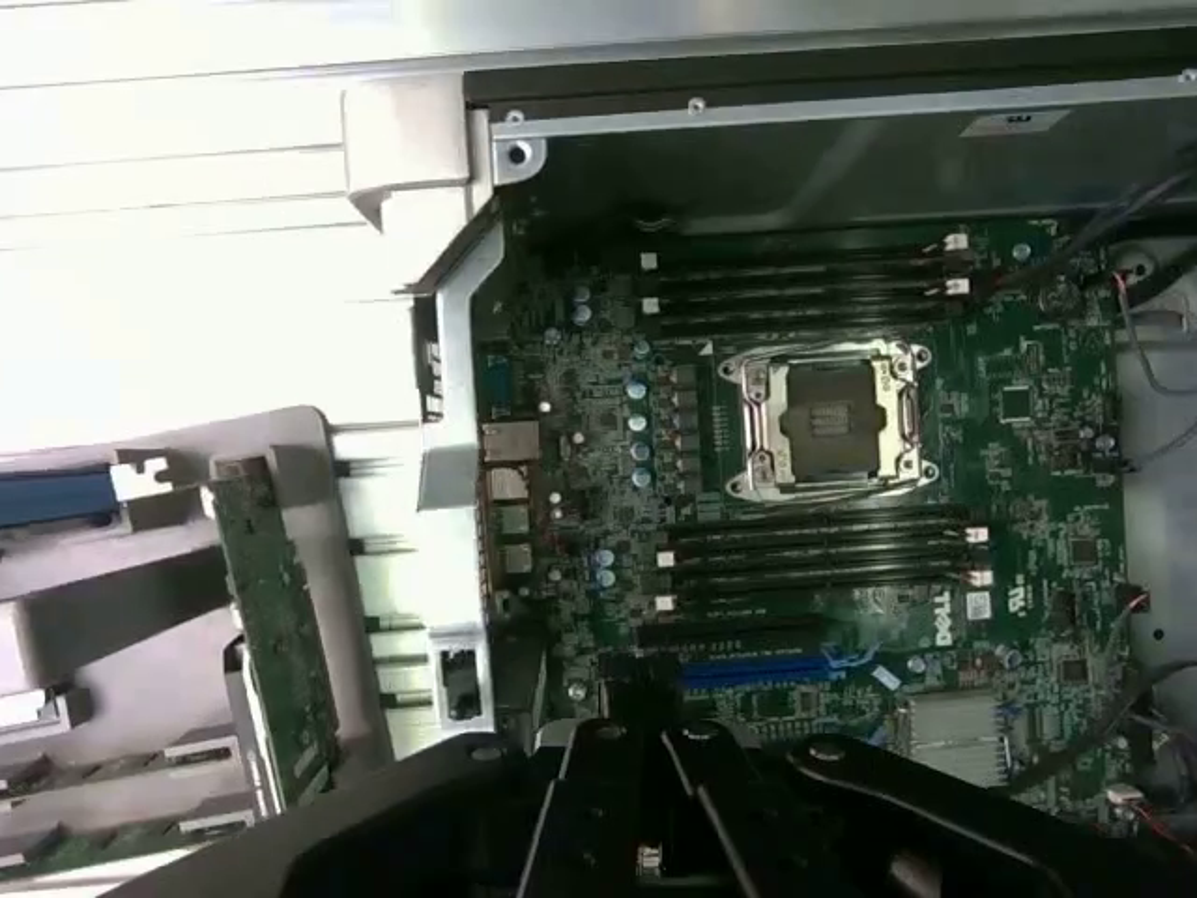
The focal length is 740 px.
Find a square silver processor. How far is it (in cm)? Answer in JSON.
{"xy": [829, 410], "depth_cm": 35.4}
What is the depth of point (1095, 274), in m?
0.355
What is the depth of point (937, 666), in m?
0.359
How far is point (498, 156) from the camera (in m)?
0.207
